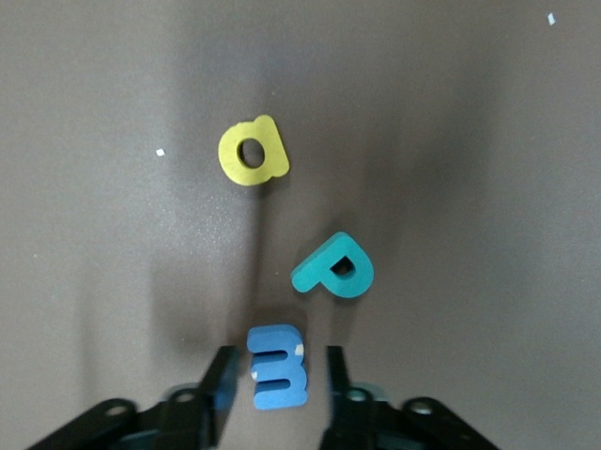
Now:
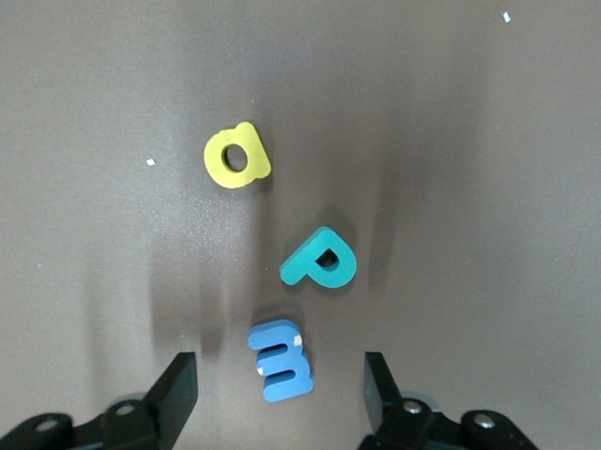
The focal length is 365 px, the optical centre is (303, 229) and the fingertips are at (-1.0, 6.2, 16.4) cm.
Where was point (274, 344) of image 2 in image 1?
[274, 349]
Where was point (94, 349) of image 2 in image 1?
[88, 347]
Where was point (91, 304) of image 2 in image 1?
[88, 300]
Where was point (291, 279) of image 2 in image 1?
[303, 286]
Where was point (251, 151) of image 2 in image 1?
[269, 147]
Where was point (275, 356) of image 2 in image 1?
[273, 362]
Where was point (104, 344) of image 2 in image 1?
[99, 343]
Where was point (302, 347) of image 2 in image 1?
[303, 357]
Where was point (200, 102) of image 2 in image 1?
[217, 91]
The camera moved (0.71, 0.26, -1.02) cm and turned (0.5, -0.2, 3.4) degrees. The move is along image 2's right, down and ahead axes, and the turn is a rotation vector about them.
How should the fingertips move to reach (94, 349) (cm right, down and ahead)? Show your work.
In image 1: (88, 347)
Lens distortion: small
Corrected for the turn = (88, 347) rotated by (-0.5, 0.2, -3.4) degrees = (97, 363)
Disparity in y = 363 - 349 = 14 px
Pixels from centre = 363 - 229 = 134 px
Depth = (focal length * move down - pixels from centre * move ahead) / disparity = (365 * 0.26 - 134 * (-1.02)) / 14 = (94.9 - (-136.68)) / 14 = 231.58 / 14 = 16.5 cm
Right of the camera = (x - centre x) * depth / focal length = (94 - 303) * 16.5 / 365 = -9.4 cm
Down from the camera = (y - centre y) * depth / focal length = (349 - 229) * 16.5 / 365 = 5.4 cm
Offset = (right, down, depth) - fingertips = (-9.4, 5.4, 16.5) - (-1.0, 6.2, 16.4) = (-8.4, -0.8, 0.1) cm
Between the fingers? no
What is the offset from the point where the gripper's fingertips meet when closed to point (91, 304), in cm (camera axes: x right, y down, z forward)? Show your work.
In image 1: (88, 300)
Lens distortion: small
Corrected for the turn = (88, 300) rotated by (-0.5, 0.2, -3.4) degrees = (94, 316)
Disparity in y = 316 - 304 = 12 px
Pixels from centre = 316 - 229 = 87 px
Depth = (focal length * move down - pixels from centre * move ahead) / disparity = (365 * 0.26 - 87 * (-1.02)) / 12 = (94.9 - (-88.74)) / 12 = 183.64 / 12 = 15.3 cm
Right of the camera = (x - centre x) * depth / focal length = (91 - 303) * 15.3 / 365 = -8.9 cm
Down from the camera = (y - centre y) * depth / focal length = (304 - 229) * 15.3 / 365 = 3.1 cm
Offset = (right, down, depth) - fingertips = (-8.9, 3.1, 15.3) - (-1.0, 6.2, 16.4) = (-7.9, -3.1, -1.1) cm
Between the fingers? no
